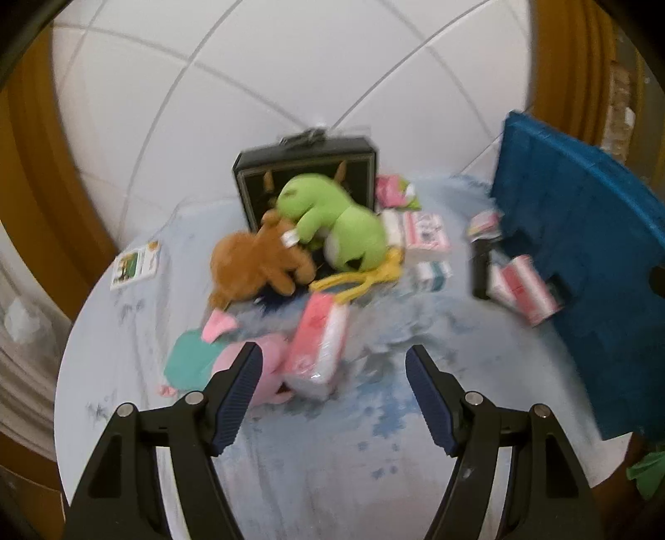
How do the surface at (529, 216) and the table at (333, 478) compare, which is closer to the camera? the table at (333, 478)
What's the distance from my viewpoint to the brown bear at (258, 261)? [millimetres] 378 mm
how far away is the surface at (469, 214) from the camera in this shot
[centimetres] 57.9 cm
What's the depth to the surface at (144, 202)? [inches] 23.1 in
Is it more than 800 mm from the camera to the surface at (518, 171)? no
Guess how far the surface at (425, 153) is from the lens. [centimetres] 66.7 cm
